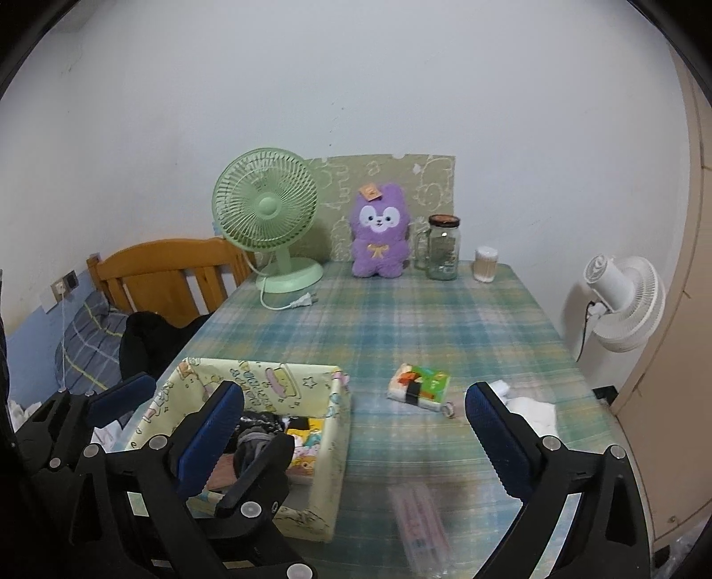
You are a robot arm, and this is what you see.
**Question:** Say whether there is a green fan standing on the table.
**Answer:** Yes, there is.

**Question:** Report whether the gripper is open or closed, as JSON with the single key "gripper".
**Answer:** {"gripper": "open"}

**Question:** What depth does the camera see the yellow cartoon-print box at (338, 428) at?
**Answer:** About 22 cm

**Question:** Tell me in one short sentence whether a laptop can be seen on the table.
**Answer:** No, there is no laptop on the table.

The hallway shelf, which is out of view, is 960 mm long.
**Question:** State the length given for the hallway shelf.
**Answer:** 960 mm

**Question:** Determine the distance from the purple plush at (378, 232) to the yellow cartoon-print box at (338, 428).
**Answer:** About 47 cm

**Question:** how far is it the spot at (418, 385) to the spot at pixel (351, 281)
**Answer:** About 36 cm

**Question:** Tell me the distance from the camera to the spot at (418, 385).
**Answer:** About 33 cm

